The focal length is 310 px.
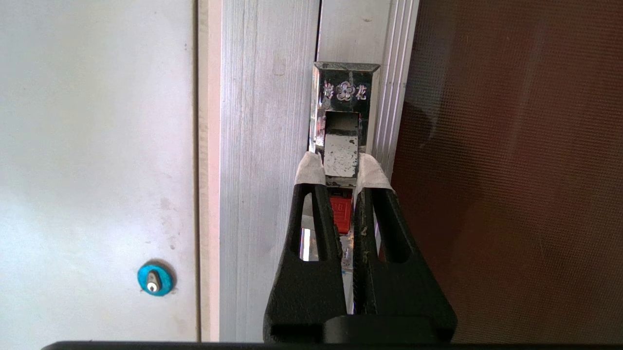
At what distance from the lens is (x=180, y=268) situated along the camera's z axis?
396 mm

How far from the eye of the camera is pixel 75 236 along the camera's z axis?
0.394 metres

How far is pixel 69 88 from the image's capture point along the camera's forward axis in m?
0.346

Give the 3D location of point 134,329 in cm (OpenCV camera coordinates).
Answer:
(-23.8, 20.4, 41.9)

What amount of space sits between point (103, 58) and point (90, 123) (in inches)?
2.97

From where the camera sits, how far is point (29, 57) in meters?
0.339

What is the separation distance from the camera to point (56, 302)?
41.9 cm

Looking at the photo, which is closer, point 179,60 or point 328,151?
point 328,151

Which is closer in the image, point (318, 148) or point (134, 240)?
point (318, 148)

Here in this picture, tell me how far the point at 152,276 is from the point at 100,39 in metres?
0.279

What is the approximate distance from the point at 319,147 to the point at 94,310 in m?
0.458

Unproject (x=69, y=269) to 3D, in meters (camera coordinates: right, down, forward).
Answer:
(-0.314, 0.120, 0.406)

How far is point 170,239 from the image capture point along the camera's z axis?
388 millimetres

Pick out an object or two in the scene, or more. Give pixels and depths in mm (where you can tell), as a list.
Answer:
- engraved latch plate (345, 89): 121 mm
- door (511, 170)

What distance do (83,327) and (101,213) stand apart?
17.3 cm

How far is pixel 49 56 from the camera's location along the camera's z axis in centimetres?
33.7

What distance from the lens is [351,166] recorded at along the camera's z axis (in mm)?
121
